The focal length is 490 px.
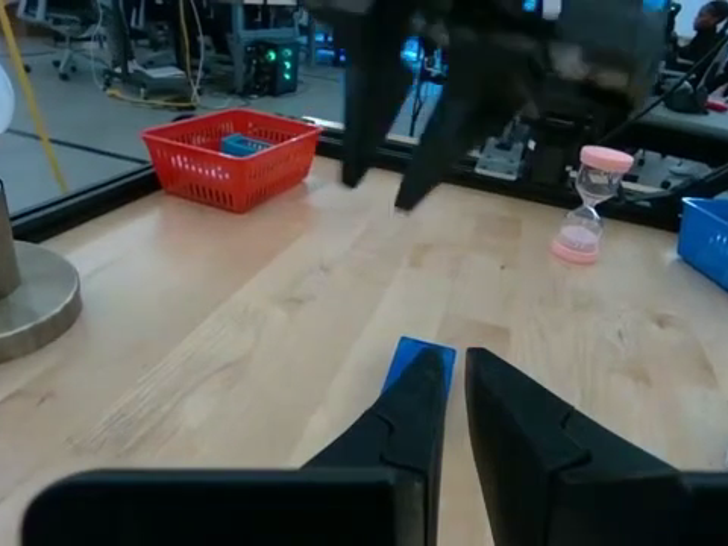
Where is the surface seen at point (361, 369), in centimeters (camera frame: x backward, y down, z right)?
(-28.9, 5.7, -0.1)

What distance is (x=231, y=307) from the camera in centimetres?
33.2

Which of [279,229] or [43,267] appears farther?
[279,229]

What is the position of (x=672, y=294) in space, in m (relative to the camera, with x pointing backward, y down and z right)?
(-0.402, 0.019, 0.267)

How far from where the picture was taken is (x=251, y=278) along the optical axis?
0.37 m

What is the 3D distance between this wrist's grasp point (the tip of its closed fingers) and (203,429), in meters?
0.17

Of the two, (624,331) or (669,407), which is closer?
(669,407)

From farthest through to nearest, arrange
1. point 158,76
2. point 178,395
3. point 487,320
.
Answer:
point 158,76, point 487,320, point 178,395

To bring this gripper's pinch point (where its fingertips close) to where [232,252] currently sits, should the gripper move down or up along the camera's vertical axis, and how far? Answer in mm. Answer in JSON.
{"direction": "up", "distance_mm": 36}

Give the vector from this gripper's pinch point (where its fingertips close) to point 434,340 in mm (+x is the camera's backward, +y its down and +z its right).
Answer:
(-210, 24, 27)

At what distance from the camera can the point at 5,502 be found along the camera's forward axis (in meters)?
0.20

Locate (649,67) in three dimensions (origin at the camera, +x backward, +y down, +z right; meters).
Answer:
(-0.152, -0.067, 0.093)

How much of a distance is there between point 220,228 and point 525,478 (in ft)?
1.30

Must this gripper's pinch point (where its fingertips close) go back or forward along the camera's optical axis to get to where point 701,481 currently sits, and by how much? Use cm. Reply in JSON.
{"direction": "back", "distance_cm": 7.5}

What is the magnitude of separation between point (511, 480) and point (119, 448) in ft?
0.69

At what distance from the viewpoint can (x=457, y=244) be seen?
1.461 feet

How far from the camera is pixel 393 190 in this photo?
55.0 centimetres

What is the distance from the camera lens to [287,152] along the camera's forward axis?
483 mm

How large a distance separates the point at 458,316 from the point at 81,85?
4.67 m

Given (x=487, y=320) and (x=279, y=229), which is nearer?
(x=487, y=320)

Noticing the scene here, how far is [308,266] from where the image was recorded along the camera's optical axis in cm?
38.8

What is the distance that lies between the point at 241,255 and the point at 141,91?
3957mm

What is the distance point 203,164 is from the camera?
1.439 feet

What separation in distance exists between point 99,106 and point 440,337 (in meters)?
4.11

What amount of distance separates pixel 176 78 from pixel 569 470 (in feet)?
13.81

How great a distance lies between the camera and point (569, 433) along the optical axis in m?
0.06

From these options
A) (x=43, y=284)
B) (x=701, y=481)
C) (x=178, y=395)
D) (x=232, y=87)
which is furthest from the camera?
(x=232, y=87)
